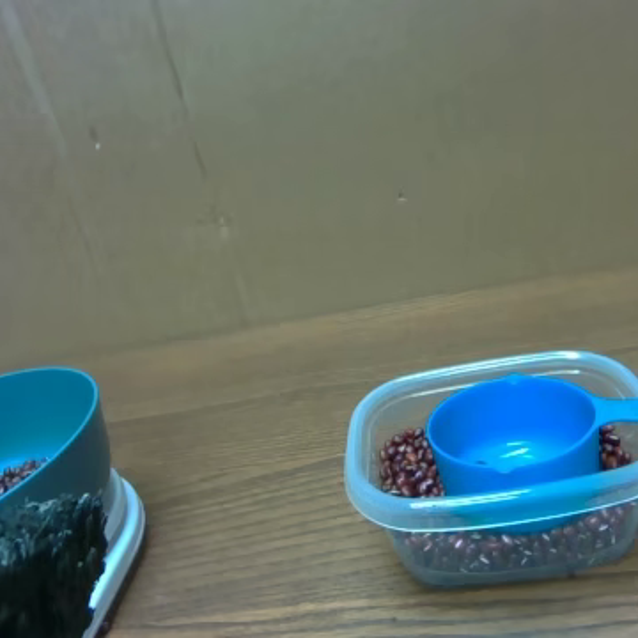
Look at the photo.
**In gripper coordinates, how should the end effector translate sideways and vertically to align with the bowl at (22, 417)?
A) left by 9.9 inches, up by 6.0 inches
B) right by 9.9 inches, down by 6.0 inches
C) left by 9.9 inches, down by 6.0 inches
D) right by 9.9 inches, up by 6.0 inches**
C) left by 9.9 inches, down by 6.0 inches

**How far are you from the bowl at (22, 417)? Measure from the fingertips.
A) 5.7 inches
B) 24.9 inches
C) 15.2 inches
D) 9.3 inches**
C) 15.2 inches

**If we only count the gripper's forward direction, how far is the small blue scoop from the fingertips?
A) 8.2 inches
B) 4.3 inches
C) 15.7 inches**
A) 8.2 inches

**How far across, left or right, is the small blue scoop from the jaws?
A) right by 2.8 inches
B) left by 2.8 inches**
A) right by 2.8 inches

